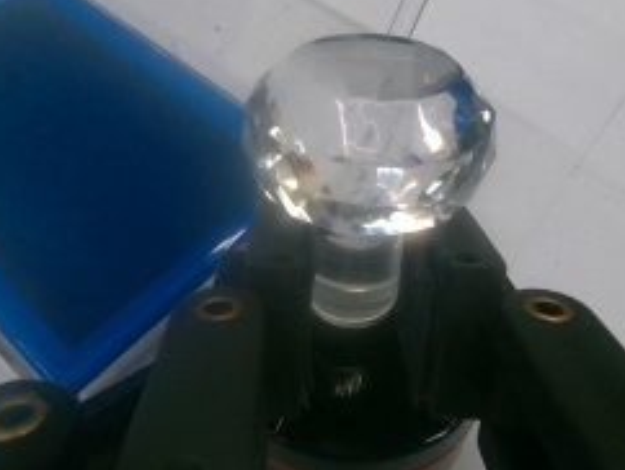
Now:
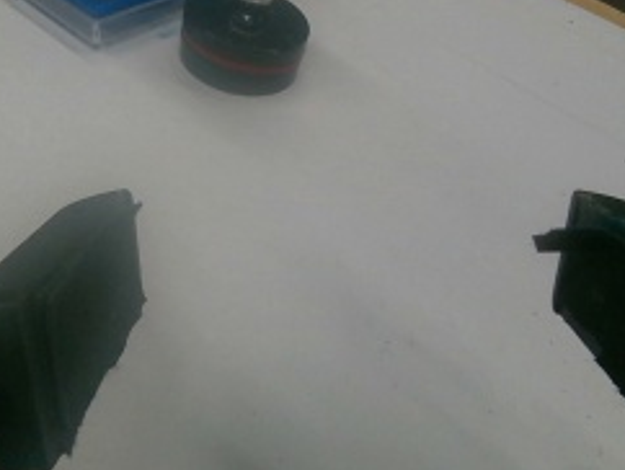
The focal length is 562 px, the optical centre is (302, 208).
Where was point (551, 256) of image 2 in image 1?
out of view
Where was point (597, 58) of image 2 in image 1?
out of view
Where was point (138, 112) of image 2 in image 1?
out of view
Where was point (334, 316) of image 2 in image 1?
out of view
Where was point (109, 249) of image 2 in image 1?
on the gripper
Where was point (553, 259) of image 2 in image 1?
out of view
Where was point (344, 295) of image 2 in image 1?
out of view
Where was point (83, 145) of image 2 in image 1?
out of view
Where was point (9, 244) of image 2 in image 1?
out of view
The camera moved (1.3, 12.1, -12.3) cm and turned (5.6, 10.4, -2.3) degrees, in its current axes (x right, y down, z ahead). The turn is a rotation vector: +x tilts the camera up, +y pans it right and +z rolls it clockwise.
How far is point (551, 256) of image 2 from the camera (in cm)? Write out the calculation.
Match in image 1: out of view, so can't triangulate
Estimated depth ~ 21.3 cm
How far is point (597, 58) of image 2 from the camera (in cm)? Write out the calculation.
Match in image 1: out of view, so can't triangulate
Estimated depth ~ 34.1 cm
